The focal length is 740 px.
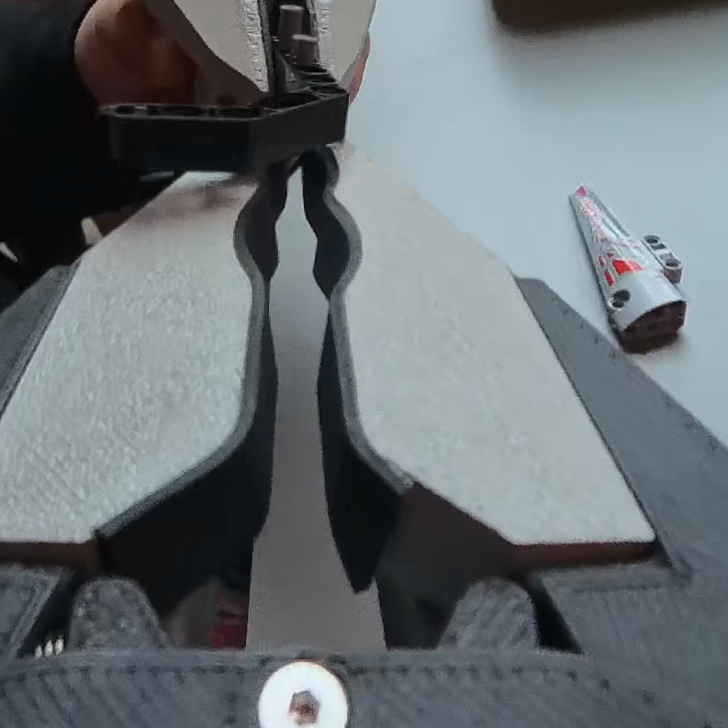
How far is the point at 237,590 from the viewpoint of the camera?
28.6 cm

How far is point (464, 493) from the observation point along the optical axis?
0.242 feet

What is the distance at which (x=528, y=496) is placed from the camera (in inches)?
2.92

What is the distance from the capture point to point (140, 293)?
9.0cm

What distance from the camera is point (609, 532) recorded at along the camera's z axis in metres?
0.07

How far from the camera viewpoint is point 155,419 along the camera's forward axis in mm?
77

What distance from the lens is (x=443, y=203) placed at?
35.4 cm
